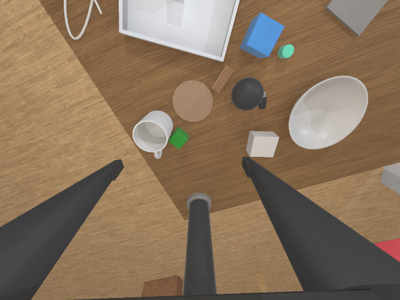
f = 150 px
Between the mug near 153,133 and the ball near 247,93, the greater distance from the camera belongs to the mug.
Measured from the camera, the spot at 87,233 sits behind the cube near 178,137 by 140.7 centimetres.
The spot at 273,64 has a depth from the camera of 34.9 centimetres.
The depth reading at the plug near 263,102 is 38.0 centimetres.
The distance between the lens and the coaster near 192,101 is 38.1 centimetres.
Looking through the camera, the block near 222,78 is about 35.1 centimetres away.
